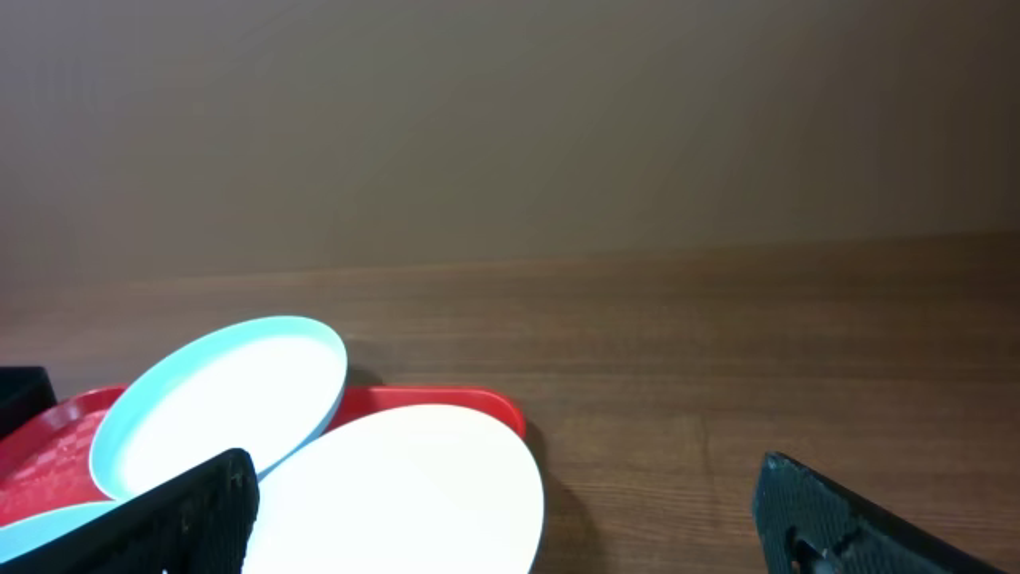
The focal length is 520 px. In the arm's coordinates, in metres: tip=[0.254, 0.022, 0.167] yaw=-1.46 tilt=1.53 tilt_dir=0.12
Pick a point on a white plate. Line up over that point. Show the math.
White plate: at (399, 479)
Spot straight below the gripper: below the picture
Error right in the picture ≈ -0.085 m
Error up in the picture ≈ 0.159 m
Picture right, in the arm's axes = (cos(yaw), sin(yaw)) = (cos(-1.46), sin(-1.46)) = (0.111, -0.994)
Picture up, in the arm's axes = (-sin(yaw), cos(yaw)) = (0.994, 0.111)
Move = error right × picture right + error up × picture up = -0.085 × (0.111, -0.994) + 0.159 × (0.994, 0.111) = (0.149, 0.102) m
Target = tip + move = (0.254, 0.022) + (0.149, 0.102) = (0.403, 0.124) m
Length of the move = √(0.149² + 0.102²) = 0.181 m
Lined up before moving (within 0.02 m)? 0.181 ≥ 0.02, so no
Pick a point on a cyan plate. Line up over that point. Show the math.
Cyan plate: at (223, 397)
Spot straight below the gripper: below the picture
Error right in the picture ≈ -0.251 m
Error up in the picture ≈ 0.260 m
Picture right, in the arm's axes = (cos(yaw), sin(yaw)) = (cos(-1.46), sin(-1.46)) = (0.111, -0.994)
Picture up, in the arm's axes = (-sin(yaw), cos(yaw)) = (0.994, 0.111)
Move = error right × picture right + error up × picture up = -0.251 × (0.111, -0.994) + 0.260 × (0.994, 0.111) = (0.231, 0.278) m
Target = tip + move = (0.254, 0.022) + (0.231, 0.278) = (0.485, 0.300) m
Length of the move = √(0.231² + 0.278²) = 0.361 m
Lined up before moving (within 0.02 m)? 0.361 ≥ 0.02, so no
